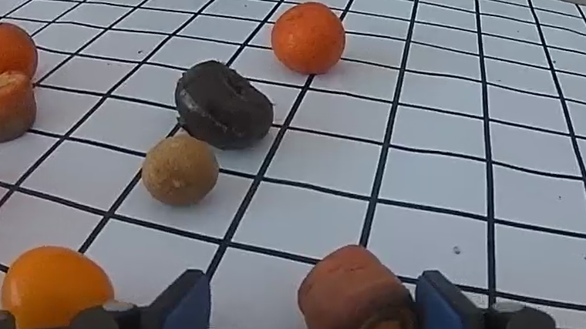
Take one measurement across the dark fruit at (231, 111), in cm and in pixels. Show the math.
Physical span ≈ 4.2 cm
Opposite edges: (177, 84), (268, 130)
Span in the image = √((268 - 177)² + (130 - 84)²) = 102 px
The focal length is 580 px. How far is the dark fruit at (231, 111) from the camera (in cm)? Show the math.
Depth = focal length × physical span / span in the image = 580 × 4.2 / 102 = 23.9 cm
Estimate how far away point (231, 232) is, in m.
0.206
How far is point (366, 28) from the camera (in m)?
0.374
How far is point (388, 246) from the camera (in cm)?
20.4
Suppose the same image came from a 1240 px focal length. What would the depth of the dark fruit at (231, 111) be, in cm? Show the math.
Depth = focal length × physical span / span in the image = 1240 × 4.2 / 102 = 51.1 cm
